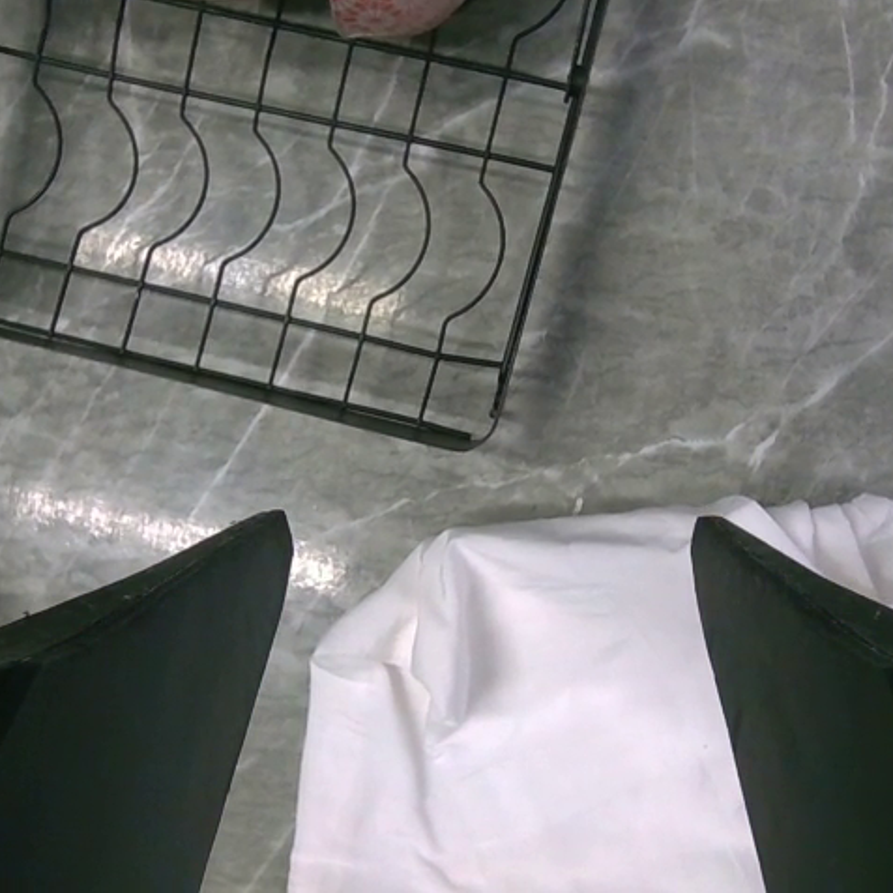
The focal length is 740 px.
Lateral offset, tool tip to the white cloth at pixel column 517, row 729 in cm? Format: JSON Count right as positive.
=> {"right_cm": 0.7}
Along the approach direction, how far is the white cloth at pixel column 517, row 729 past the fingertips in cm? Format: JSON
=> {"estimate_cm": 3.9}
